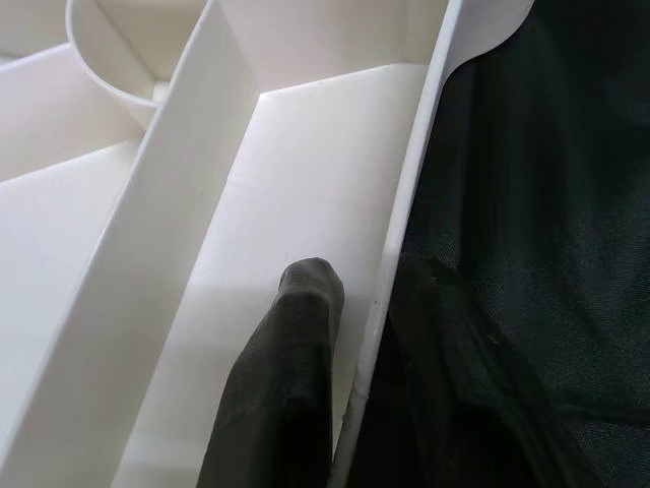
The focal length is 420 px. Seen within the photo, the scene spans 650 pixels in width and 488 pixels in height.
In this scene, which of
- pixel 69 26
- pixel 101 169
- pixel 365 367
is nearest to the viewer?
pixel 365 367

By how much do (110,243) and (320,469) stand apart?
0.254 ft

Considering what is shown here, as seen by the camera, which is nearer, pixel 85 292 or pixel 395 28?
pixel 85 292

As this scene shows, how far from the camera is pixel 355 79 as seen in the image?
160 mm

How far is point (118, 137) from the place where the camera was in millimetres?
180

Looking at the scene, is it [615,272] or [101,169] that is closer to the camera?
[615,272]

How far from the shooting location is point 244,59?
6.37 inches

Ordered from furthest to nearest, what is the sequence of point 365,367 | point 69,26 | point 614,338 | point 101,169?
point 101,169
point 69,26
point 614,338
point 365,367

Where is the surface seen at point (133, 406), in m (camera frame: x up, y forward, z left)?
(-0.050, 0.126, 0.063)

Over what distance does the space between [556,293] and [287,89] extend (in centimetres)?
13.0

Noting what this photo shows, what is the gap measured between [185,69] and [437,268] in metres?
0.104

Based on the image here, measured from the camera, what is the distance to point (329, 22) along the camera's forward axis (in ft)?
0.486

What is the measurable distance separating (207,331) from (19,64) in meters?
0.126

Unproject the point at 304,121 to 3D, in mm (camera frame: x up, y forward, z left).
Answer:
(50, 163, 12)

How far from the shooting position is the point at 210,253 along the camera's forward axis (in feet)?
0.487

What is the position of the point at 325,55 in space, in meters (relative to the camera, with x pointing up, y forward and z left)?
(0.075, 0.159, 0.003)

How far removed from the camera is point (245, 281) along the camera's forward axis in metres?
0.139

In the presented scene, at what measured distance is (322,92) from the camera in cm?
16.5

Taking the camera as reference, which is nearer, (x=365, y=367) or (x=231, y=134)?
(x=365, y=367)

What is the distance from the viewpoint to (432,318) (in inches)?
2.69

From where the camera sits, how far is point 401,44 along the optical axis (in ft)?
0.479

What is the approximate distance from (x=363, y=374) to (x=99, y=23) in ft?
0.521

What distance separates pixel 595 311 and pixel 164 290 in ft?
0.408
